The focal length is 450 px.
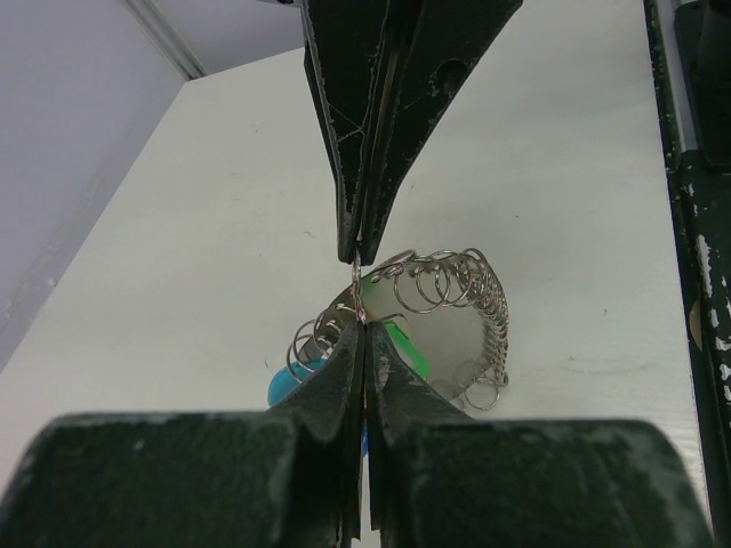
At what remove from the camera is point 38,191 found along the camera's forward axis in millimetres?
591

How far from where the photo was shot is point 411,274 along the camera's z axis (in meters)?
0.166

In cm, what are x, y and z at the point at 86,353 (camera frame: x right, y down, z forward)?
(-31.6, 8.9, 48.7)

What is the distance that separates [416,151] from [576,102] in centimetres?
34.6

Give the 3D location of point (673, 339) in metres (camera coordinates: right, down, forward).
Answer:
(0.183, 0.041, 0.268)

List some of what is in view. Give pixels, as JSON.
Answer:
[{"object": "keyring", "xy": [457, 285]}]

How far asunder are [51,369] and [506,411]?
1.623ft

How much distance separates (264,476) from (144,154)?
770 millimetres

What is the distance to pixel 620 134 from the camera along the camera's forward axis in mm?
362

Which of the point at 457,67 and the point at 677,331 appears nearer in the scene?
the point at 457,67

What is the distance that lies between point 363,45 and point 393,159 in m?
0.034

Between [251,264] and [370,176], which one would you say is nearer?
[370,176]

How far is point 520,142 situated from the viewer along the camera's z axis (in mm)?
400

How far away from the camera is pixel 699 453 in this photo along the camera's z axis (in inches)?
9.25

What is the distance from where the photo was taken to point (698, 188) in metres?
0.309

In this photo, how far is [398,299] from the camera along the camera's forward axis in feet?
0.541

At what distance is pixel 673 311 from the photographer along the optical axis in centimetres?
27.7

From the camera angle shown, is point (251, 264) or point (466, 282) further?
point (251, 264)
